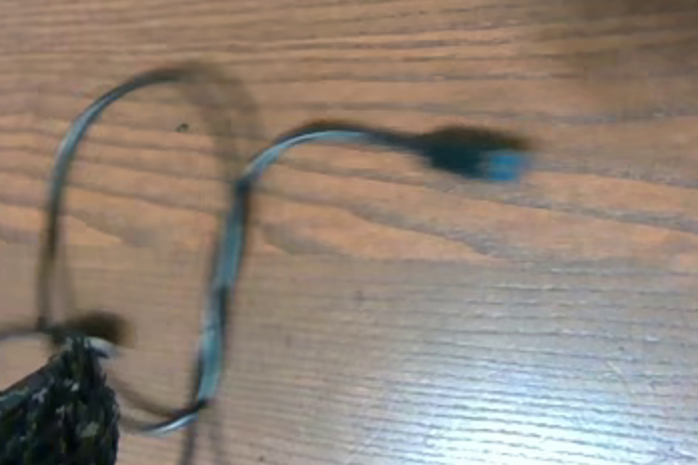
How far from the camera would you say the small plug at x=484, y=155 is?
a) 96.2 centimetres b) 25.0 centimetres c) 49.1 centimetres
b) 25.0 centimetres
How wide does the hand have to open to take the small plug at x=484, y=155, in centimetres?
1.9 centimetres
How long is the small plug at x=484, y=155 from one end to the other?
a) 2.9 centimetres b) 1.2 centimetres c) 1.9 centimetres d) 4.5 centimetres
d) 4.5 centimetres
